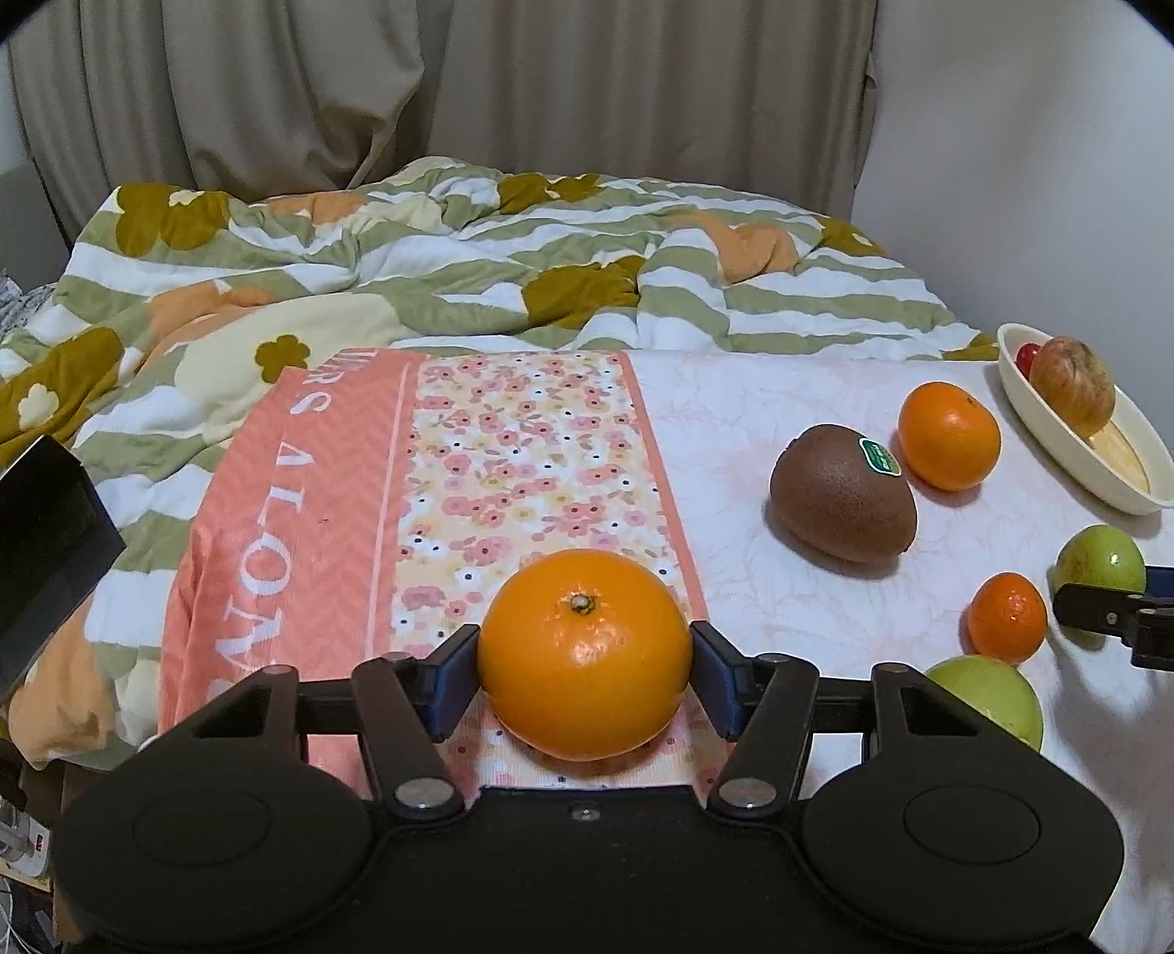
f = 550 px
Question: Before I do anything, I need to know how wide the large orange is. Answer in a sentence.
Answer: I'd say 5.3 centimeters.

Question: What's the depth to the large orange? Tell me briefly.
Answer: Looks like 12.0 centimeters.

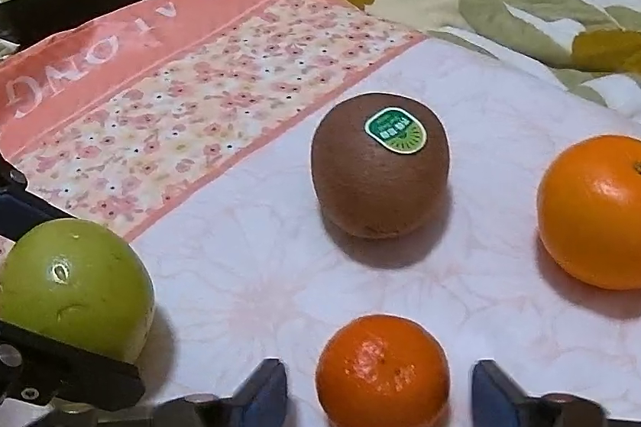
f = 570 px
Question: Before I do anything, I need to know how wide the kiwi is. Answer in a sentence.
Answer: I'd say 5.1 centimeters.

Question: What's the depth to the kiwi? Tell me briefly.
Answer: Looks like 19.4 centimeters.

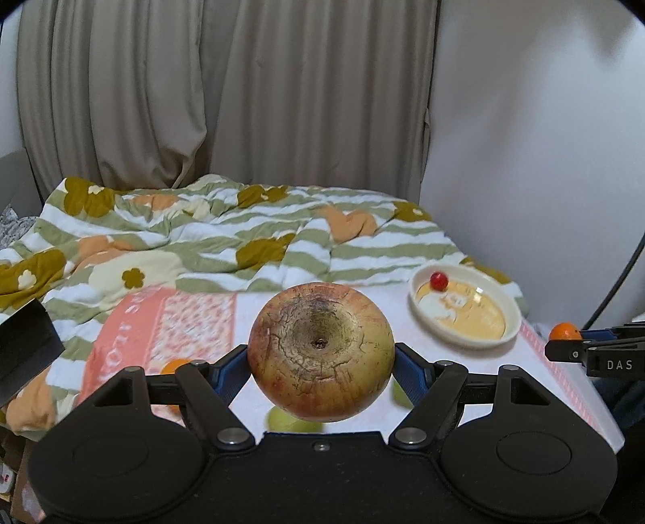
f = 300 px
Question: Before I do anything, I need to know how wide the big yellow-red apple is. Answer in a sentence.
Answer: I'd say 6.5 centimeters.

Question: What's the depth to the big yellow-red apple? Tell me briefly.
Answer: Looks like 12.1 centimeters.

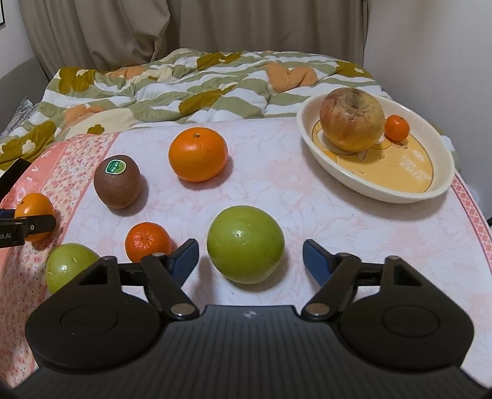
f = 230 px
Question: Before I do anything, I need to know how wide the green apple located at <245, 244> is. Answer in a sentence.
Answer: I'd say 5.1 centimeters.

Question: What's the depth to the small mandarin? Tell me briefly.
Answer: Looks like 24.1 centimeters.

